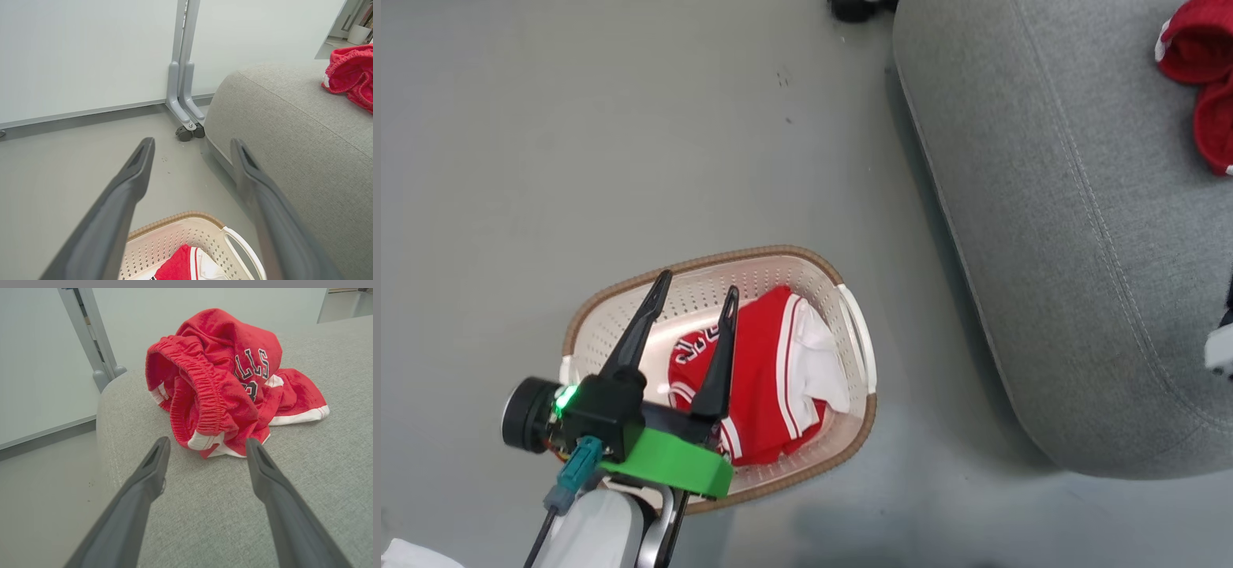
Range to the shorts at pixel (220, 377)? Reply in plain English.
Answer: Measured from the camera, the shorts at pixel (220, 377) are 0.152 m away.
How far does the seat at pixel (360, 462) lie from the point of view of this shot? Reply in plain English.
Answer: Along the camera's viewing axis, the seat at pixel (360, 462) is 0.157 m out.
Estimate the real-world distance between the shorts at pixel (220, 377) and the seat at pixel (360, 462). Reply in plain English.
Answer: A straight line from the shorts at pixel (220, 377) to the seat at pixel (360, 462) would be 0.147 m long.
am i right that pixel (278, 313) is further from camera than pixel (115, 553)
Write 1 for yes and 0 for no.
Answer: 1
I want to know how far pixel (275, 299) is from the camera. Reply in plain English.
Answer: In camera coordinates, pixel (275, 299) has a depth of 0.711 m.
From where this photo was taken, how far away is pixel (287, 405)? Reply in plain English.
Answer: The z-distance from the camera to pixel (287, 405) is 0.195 m.
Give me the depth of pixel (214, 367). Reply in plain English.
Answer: The depth at pixel (214, 367) is 0.163 m.
